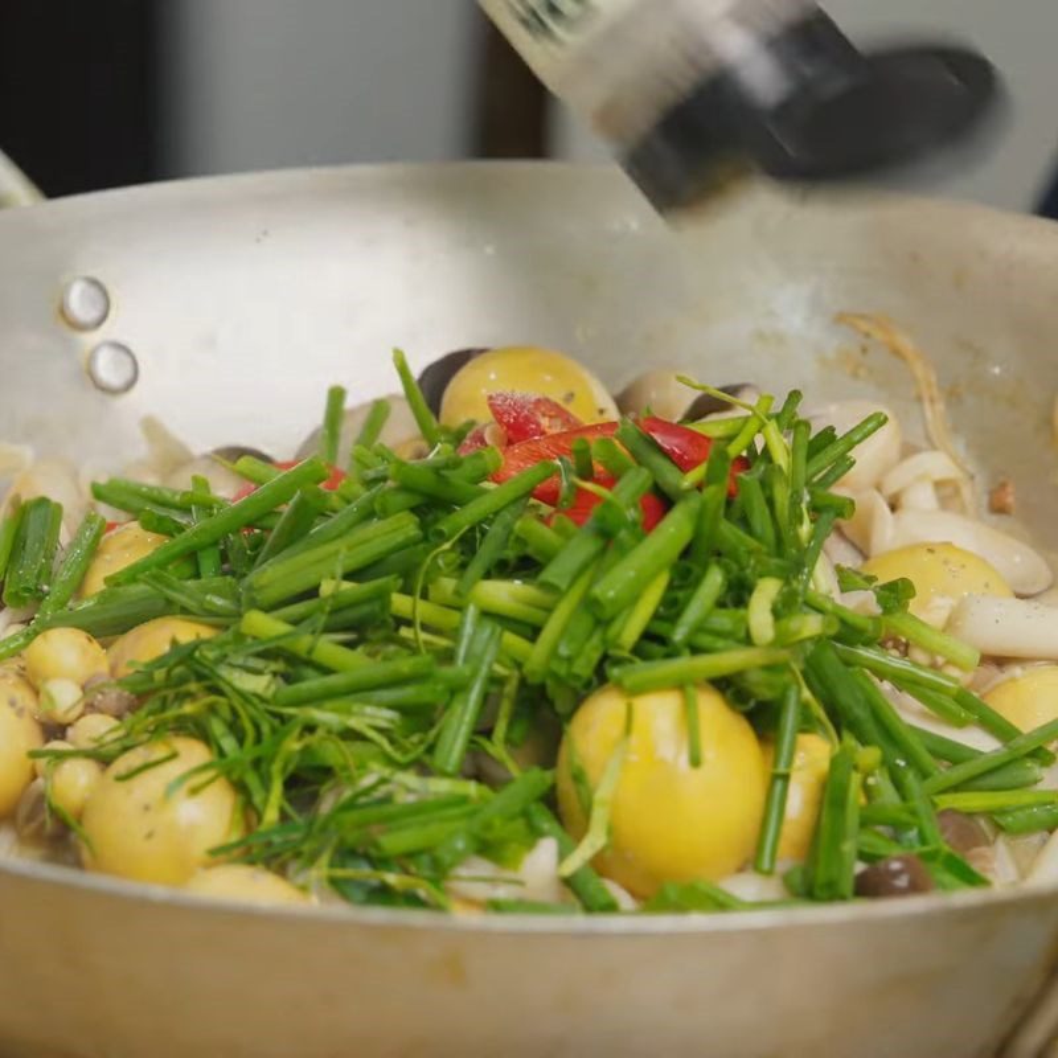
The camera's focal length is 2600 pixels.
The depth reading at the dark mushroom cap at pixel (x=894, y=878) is 402 millimeters.
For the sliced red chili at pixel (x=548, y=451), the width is 12 millimeters.
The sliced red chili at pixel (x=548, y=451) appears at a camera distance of 468 millimeters.
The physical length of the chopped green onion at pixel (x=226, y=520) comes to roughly 43 millimeters.
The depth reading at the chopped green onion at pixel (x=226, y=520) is 459 millimeters.
